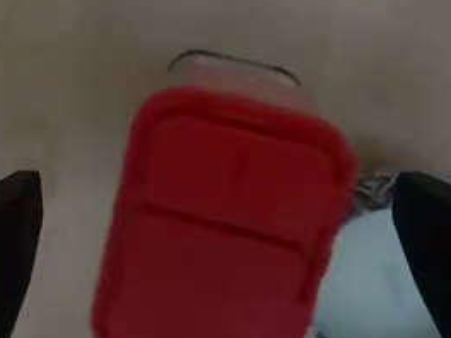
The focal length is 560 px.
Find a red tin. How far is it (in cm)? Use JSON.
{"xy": [217, 241], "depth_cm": 11.3}
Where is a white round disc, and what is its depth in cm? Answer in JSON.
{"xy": [371, 299], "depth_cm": 16.9}
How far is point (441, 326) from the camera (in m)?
0.091
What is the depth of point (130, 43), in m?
0.192
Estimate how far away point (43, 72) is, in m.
0.197
